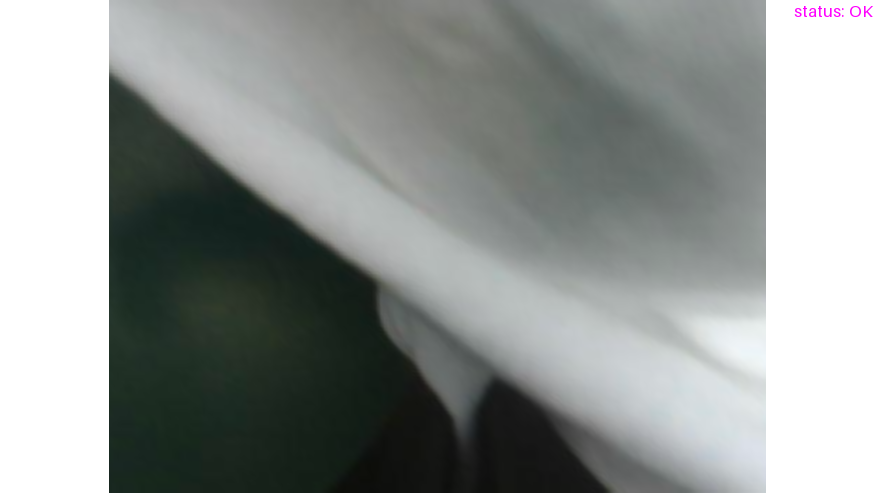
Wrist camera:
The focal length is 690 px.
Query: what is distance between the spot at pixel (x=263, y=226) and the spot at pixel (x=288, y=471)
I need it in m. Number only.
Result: 0.045
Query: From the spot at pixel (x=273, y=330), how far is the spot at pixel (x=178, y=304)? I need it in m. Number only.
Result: 0.015
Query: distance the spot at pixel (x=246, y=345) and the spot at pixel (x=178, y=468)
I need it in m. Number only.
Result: 0.027
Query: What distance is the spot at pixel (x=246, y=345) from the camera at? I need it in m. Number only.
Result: 0.114
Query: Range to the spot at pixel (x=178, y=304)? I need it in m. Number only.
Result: 0.110
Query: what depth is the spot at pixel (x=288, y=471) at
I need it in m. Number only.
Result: 0.123
